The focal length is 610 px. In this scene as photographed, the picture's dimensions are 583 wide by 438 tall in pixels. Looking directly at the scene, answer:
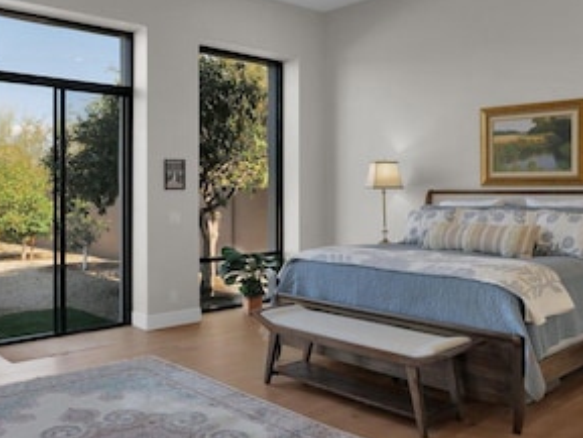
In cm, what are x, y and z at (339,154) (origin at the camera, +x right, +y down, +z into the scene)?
(52, -73, 678)

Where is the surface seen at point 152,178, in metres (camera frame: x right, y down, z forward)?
(-1.26, -0.37, 5.43)

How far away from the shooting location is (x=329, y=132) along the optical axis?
271 inches

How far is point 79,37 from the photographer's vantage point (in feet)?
17.0

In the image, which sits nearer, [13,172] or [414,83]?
[13,172]

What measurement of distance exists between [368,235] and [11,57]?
3825 mm

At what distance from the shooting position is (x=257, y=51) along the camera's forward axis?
6301mm

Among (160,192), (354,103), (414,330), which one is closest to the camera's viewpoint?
(414,330)

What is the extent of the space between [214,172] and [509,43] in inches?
120

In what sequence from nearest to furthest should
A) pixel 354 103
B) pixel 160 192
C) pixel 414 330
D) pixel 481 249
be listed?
pixel 414 330 < pixel 481 249 < pixel 160 192 < pixel 354 103

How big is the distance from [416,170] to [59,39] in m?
3.51

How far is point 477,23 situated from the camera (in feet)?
18.1

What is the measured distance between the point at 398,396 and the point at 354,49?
4133 millimetres

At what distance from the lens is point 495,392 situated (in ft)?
11.1

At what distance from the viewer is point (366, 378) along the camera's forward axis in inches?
159

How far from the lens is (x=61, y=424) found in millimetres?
3174

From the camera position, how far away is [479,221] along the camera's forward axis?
4.74 metres

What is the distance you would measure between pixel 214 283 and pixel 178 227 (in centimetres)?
97

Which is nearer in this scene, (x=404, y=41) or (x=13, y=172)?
(x=13, y=172)

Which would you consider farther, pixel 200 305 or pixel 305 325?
pixel 200 305

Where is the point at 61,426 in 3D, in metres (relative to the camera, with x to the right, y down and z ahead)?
(-1.20, 1.07, 3.15)

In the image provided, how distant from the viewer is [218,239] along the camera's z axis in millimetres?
6397

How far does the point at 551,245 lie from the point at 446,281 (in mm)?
1321
